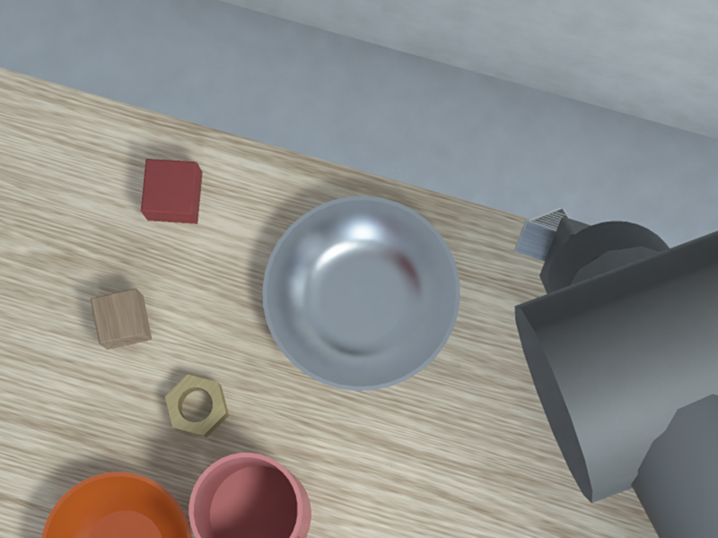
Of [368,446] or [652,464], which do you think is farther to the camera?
[368,446]

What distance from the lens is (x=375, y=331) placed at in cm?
118.7

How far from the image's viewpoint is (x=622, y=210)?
202.5 cm

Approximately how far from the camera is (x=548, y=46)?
6.195 feet

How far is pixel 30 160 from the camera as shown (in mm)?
1223

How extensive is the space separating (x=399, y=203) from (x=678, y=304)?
0.49 m

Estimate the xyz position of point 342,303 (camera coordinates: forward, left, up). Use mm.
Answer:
(1192, 12, -25)

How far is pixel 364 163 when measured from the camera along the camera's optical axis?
6.715ft

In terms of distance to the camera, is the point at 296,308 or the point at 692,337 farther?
the point at 296,308

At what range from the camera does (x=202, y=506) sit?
44.29 inches

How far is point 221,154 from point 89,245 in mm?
116

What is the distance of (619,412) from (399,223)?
19.86 inches

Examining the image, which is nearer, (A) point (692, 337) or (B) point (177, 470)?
(A) point (692, 337)

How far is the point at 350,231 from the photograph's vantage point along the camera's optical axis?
119.3 cm

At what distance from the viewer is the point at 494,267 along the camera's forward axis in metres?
1.20

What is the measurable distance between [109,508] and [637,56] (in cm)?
91.5

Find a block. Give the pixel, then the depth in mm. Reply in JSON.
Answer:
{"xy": [171, 191], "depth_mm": 1180}

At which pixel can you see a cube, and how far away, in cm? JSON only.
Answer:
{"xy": [120, 318], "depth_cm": 116.6}

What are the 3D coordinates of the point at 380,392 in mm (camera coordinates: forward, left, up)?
(1183, -16, -87)
